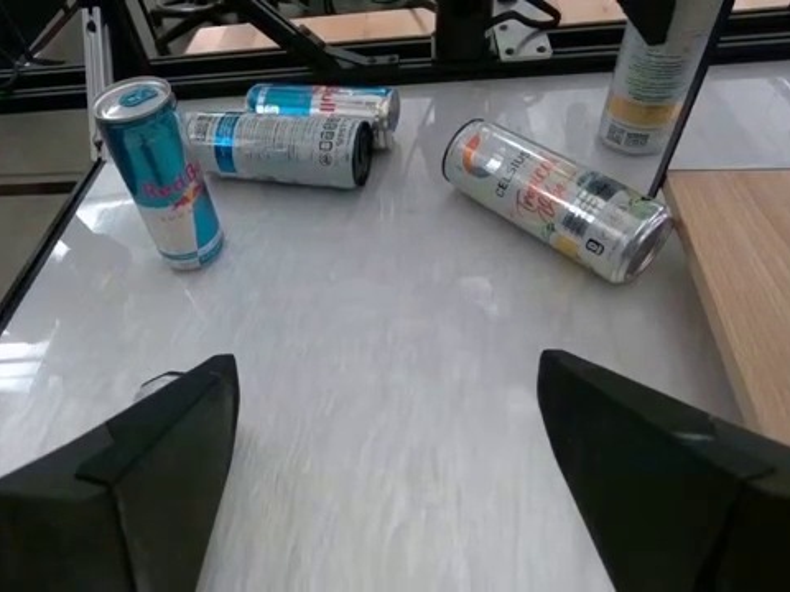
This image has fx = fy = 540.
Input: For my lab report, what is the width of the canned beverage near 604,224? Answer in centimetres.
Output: About 5.5 centimetres.
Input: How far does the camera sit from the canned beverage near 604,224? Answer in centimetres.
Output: About 33.0 centimetres.
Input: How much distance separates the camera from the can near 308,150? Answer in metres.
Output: About 0.426 metres.
